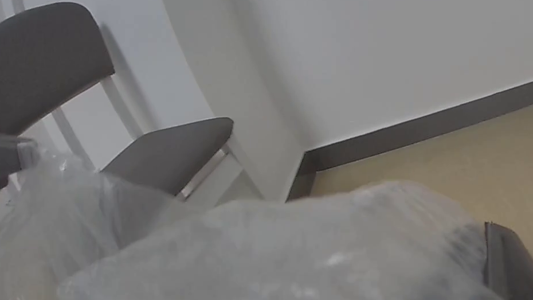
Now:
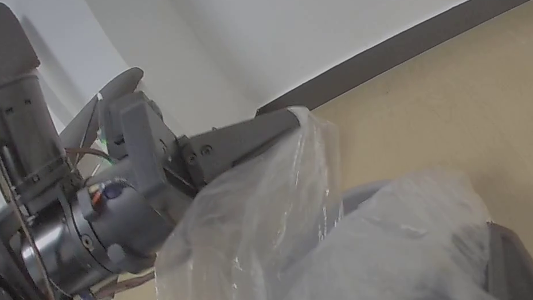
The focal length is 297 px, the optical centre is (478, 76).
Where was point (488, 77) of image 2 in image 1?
[519, 164]
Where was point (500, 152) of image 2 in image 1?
[522, 235]
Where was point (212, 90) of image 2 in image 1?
[271, 130]
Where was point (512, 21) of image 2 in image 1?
out of view
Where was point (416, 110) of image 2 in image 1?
[451, 183]
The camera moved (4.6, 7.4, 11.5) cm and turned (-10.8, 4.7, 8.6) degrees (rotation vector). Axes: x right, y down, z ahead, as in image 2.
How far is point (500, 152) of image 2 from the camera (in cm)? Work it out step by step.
Match in image 1: (522, 235)
Lens distortion: too large to triangulate
Depth by eye ≈ 56.1 cm
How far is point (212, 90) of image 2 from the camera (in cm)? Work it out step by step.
Match in image 1: (271, 130)
Lens distortion: too large to triangulate
Depth by eye ≈ 60.2 cm
